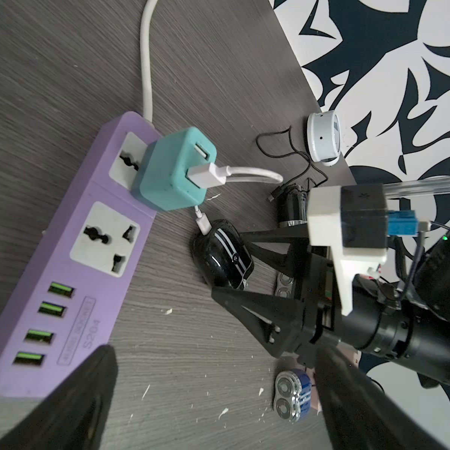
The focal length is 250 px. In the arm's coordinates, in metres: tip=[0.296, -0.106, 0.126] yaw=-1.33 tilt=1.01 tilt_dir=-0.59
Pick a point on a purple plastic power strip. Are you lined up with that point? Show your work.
Purple plastic power strip: at (80, 330)
Where the gripper would land if lowered vertically: (211, 359)
Gap right in the picture ≈ -0.015 m
Gap up in the picture ≈ -0.001 m
Picture right, in the arm's axes = (cos(yaw), sin(yaw)) = (cos(-1.33), sin(-1.33)) = (0.238, -0.971)
Picture up, in the arm's axes = (-sin(yaw), cos(yaw)) = (0.971, 0.238)
Move = gap right × picture right + gap up × picture up = -0.015 × (0.238, -0.971) + (-0.001) × (0.971, 0.238) = (-0.005, 0.014) m
New position = tip + move = (0.296, -0.106) + (-0.005, 0.014) = (0.291, -0.092) m
Distance to move = √((-0.005)² + 0.014²) = 0.015 m
Lined up (within 0.02 m)? 0.015 < 0.02, so yes
